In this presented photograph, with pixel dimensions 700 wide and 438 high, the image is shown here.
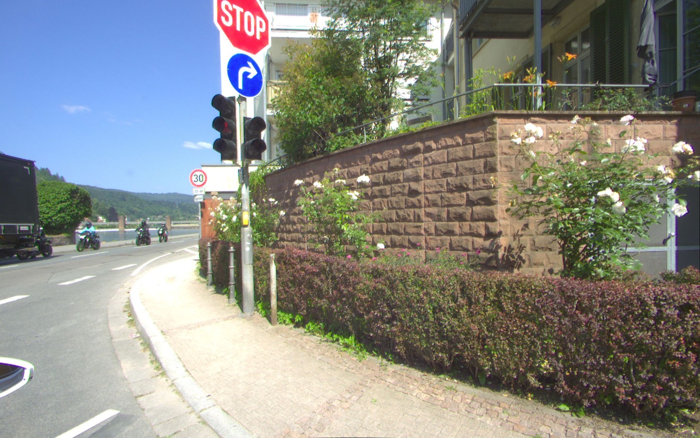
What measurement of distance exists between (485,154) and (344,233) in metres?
2.18

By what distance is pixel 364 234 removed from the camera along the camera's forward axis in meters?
4.64

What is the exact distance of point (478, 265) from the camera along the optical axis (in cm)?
429

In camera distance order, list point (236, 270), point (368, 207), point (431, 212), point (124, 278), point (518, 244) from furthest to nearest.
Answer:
point (124, 278), point (236, 270), point (368, 207), point (431, 212), point (518, 244)

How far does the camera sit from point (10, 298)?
7.12 m

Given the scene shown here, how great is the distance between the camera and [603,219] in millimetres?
2564

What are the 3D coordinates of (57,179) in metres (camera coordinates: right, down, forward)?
(-20.49, -3.08, 25.03)

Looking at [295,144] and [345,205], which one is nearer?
[345,205]

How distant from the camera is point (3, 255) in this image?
13904 millimetres

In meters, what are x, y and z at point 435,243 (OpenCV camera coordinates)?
(1.13, 0.23, 4.75)

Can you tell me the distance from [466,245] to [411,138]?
1.62 meters

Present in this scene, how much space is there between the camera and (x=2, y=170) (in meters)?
13.1

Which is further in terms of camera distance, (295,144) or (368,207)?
(295,144)

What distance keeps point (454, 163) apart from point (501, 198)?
0.76 metres

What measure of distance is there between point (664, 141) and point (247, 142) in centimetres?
520

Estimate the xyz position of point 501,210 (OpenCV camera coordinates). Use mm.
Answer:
(1737, -173, 4122)

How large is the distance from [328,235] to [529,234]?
2.76m

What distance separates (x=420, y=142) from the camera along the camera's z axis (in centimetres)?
488

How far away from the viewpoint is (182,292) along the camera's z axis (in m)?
6.88

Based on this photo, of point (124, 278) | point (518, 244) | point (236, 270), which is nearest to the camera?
point (518, 244)

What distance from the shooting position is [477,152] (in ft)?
14.1

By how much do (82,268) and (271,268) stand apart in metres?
10.0

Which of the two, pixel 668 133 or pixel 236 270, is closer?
pixel 668 133
